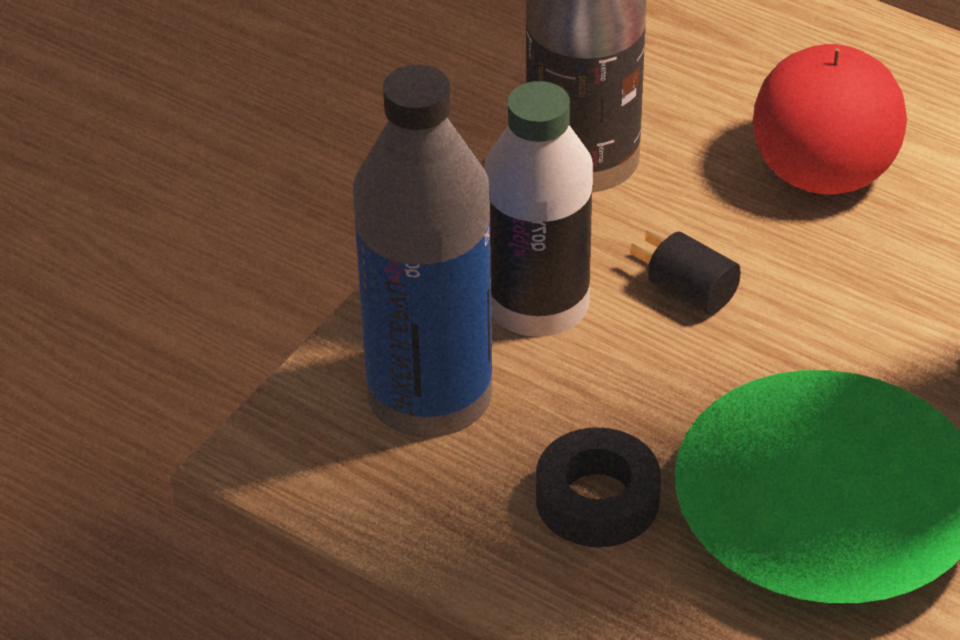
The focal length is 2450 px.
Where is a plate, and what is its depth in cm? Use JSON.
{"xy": [824, 486], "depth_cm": 118.1}
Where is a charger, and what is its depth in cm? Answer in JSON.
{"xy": [690, 271], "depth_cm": 125.7}
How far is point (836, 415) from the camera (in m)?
1.21
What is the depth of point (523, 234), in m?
1.21
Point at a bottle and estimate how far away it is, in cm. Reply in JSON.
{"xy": [424, 263], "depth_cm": 112.8}
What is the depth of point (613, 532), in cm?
115.5
